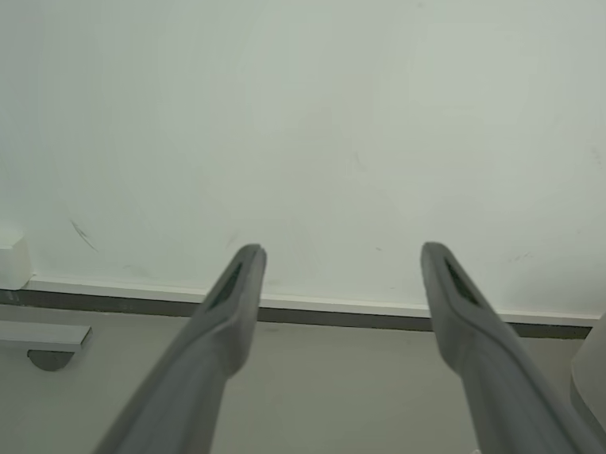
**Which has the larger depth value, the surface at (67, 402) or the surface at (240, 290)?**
the surface at (67, 402)

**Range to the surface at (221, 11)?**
55.0cm

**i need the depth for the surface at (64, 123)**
63.0cm

